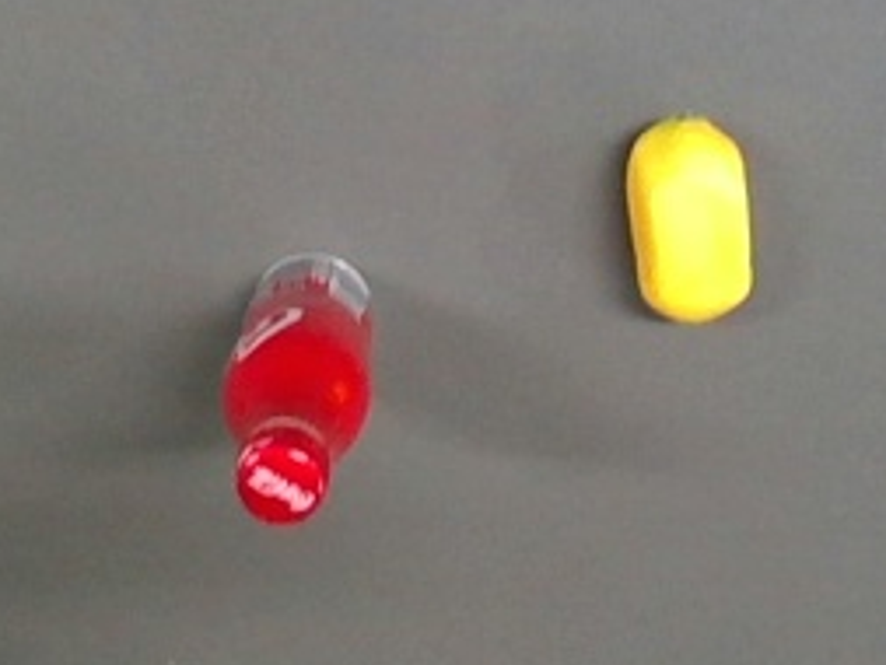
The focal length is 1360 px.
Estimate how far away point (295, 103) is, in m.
0.544
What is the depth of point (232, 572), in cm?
61.7
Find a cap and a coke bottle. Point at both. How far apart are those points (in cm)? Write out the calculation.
Cap: at (281, 463), depth ≈ 40.2 cm
Coke bottle: at (295, 379), depth ≈ 44.8 cm
Difference across the image ≈ 2.6 cm
Depth difference = 44.8 - 40.2 = 4.6 cm
Distance = √(difference across the image² + depth difference²) = √(2.6² + 4.6²) = 5.3 cm
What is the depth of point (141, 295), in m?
0.572
